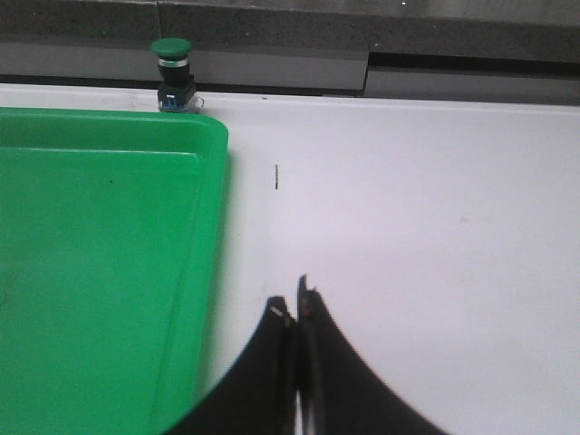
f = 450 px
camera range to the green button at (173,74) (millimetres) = 412
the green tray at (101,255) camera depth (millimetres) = 294
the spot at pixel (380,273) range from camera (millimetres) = 303
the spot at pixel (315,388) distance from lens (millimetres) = 73
